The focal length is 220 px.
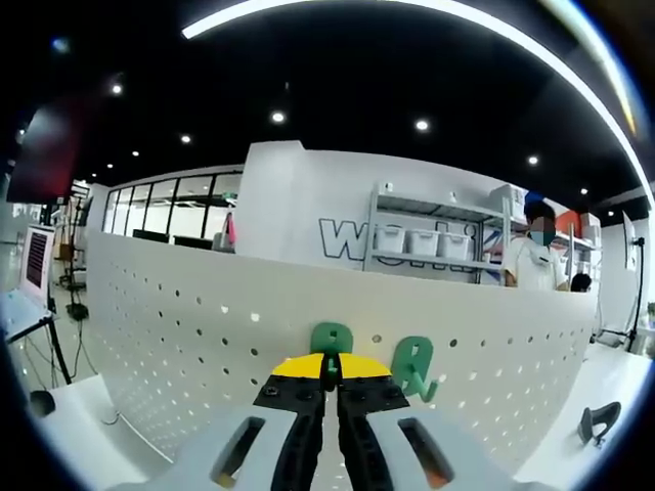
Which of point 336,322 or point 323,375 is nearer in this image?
point 323,375

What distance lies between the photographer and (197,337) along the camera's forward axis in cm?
13.7

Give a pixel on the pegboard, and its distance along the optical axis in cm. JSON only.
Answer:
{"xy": [184, 327], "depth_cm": 13.9}

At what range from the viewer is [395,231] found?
6.433 feet

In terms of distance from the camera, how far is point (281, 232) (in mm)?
2424

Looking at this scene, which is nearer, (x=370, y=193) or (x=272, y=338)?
(x=272, y=338)

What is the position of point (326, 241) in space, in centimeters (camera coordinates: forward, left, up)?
(256.7, 4.9, 13.5)

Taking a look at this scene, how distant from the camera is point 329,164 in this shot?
2.62 m

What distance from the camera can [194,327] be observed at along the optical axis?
13.8 cm

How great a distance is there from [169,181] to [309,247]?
3.65m

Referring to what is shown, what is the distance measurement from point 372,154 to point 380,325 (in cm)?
283.4

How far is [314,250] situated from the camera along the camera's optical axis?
2574mm

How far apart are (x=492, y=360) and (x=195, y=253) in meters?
0.23

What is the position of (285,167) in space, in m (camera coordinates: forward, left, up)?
(2.479, 0.567, 1.062)

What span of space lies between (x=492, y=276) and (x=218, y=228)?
4.15 metres

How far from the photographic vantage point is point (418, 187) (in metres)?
2.48

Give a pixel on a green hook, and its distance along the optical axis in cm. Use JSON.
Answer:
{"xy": [331, 337], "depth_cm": 12.3}

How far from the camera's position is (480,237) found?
229.4 cm

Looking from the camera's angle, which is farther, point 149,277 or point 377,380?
point 149,277
